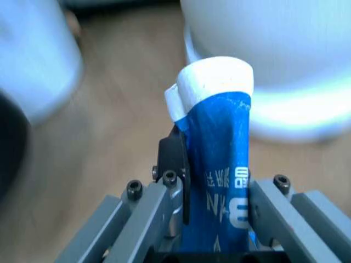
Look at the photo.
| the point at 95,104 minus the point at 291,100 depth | 9.6 inches |
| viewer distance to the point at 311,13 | 8.0 inches |
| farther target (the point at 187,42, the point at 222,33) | the point at 187,42 |
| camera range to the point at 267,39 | 9.3 inches |
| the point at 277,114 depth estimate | 12.1 inches |
